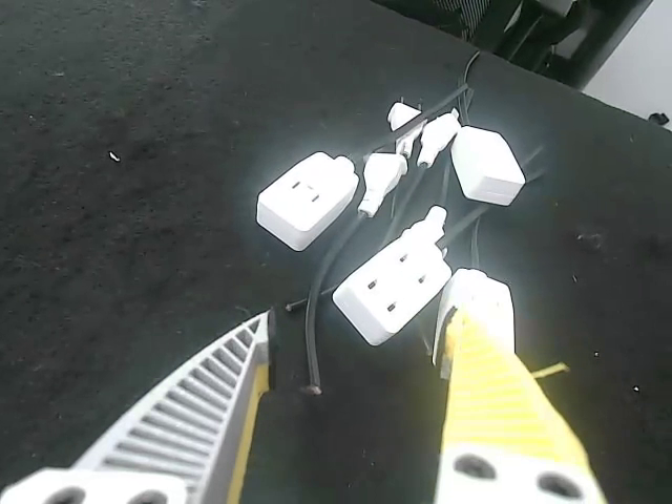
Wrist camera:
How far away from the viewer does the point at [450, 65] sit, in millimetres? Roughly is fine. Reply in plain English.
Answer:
Its depth is about 366 mm.
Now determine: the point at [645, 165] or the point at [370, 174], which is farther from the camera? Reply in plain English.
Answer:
The more distant is the point at [645, 165].
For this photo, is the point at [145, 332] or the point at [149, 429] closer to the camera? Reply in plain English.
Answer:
The nearer one is the point at [149, 429].
